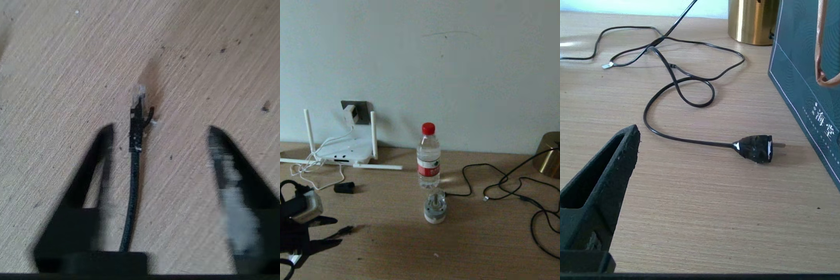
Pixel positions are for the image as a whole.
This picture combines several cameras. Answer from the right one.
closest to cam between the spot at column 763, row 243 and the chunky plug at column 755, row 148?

It's the spot at column 763, row 243.

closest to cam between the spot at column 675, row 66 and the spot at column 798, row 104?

It's the spot at column 798, row 104.

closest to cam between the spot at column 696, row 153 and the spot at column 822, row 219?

It's the spot at column 822, row 219.

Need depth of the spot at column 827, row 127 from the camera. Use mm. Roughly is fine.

262mm.

